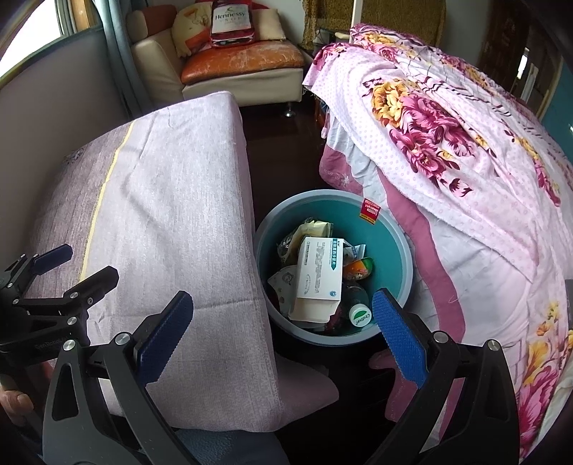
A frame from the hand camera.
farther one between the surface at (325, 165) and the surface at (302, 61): The surface at (302, 61)
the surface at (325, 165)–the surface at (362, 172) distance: 169mm
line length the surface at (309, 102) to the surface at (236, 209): 1320mm
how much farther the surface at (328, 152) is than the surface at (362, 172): 99mm
